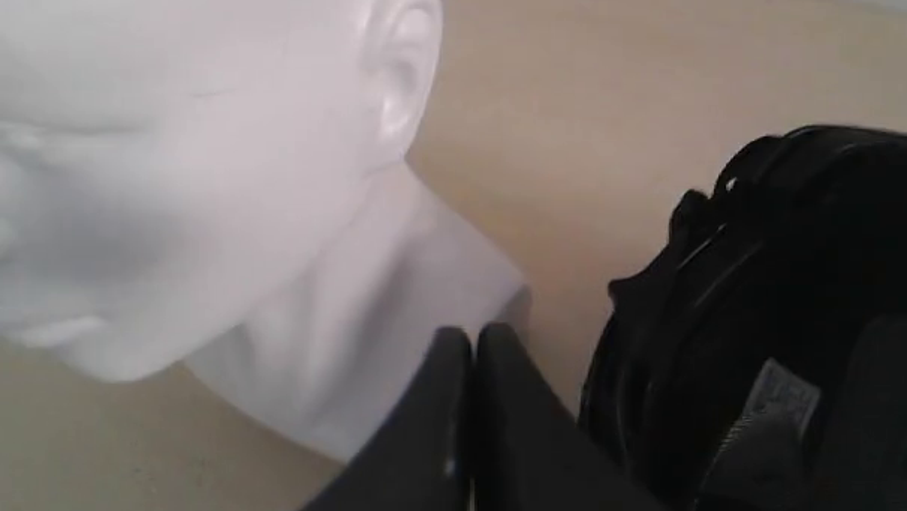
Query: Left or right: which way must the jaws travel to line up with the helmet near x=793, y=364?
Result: right
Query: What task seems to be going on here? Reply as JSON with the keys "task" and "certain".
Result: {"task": "possibly handling a mannequin head and a black helmet-like object with a gripper", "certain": false}
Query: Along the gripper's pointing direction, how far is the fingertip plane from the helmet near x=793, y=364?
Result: 172 mm
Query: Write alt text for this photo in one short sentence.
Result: A white mannequin head next to a black helmet-like object, seen from above a gripper.
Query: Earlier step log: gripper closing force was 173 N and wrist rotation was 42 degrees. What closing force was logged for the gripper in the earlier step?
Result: 173 N
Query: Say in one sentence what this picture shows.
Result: A white mannequin head lies on a tan surface beside a black, rounded object that looks like a helmet or bag, with dark gripper fingers at the bottom edge.
